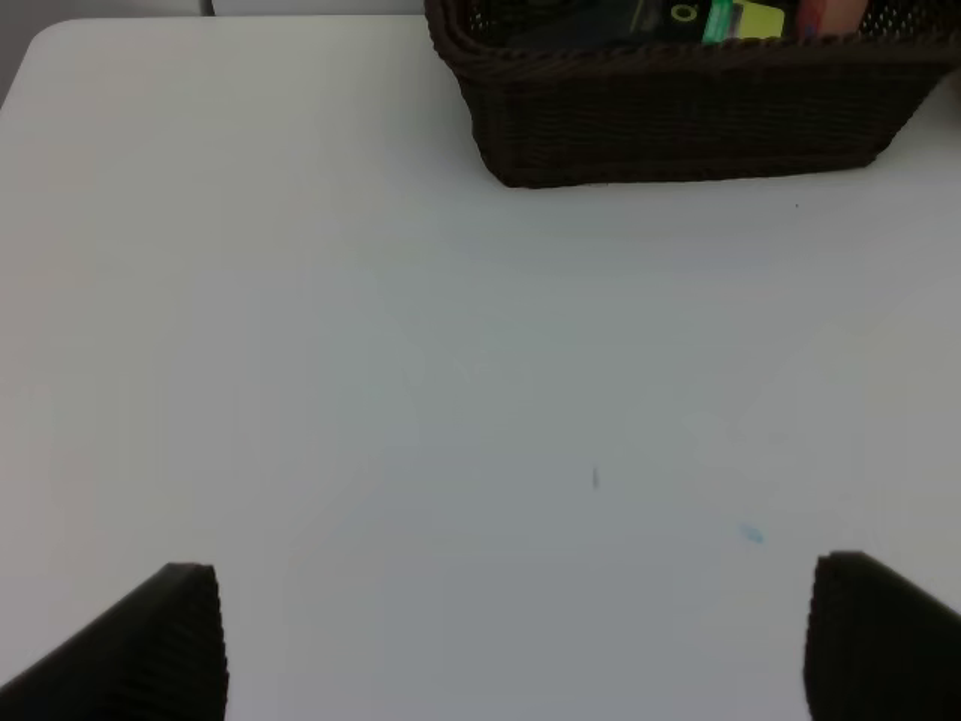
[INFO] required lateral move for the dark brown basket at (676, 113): Right
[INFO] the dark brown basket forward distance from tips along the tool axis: 0.398 m
